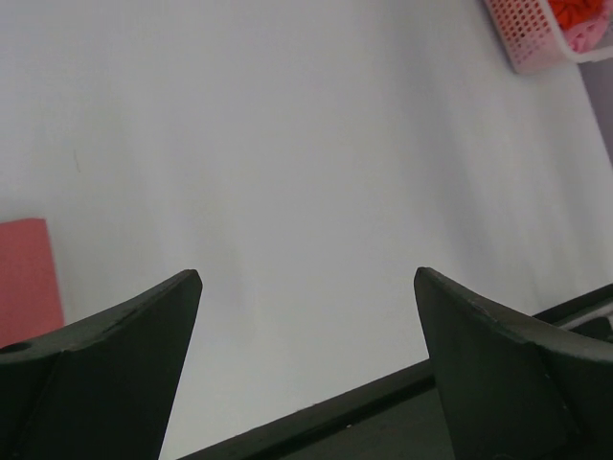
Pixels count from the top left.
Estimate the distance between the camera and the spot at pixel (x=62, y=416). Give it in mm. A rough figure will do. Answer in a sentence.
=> Along the camera's viewing axis, the spot at pixel (x=62, y=416) is 67 millimetres out.
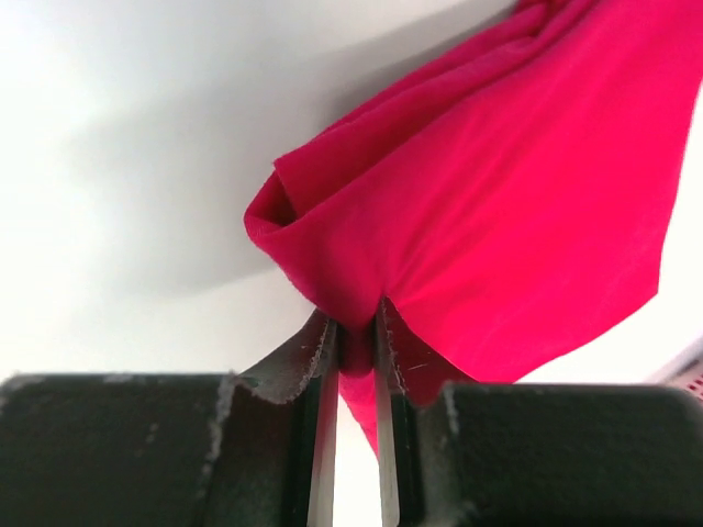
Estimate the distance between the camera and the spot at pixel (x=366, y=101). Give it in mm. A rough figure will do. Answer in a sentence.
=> Along the camera's viewing axis, the spot at pixel (x=366, y=101) is 149 millimetres out.
